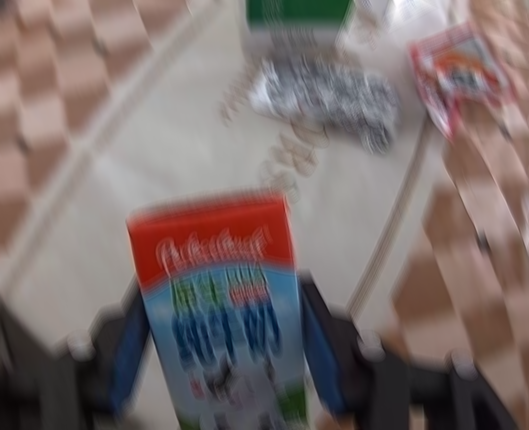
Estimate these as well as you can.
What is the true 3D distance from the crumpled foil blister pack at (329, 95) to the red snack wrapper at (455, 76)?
136 mm
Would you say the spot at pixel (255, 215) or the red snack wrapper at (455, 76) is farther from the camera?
the red snack wrapper at (455, 76)
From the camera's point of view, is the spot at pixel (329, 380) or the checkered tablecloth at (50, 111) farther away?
the checkered tablecloth at (50, 111)
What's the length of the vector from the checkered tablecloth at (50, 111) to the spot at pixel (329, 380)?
309 mm
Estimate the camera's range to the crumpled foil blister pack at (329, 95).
260 mm
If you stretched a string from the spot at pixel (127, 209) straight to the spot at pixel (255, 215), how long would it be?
166 mm
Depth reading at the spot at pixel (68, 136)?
244 mm
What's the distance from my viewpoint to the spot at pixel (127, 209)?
231 mm
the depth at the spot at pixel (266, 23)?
234 mm
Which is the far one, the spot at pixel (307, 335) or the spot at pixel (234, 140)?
the spot at pixel (234, 140)
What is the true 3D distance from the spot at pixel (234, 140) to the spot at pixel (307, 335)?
181 mm
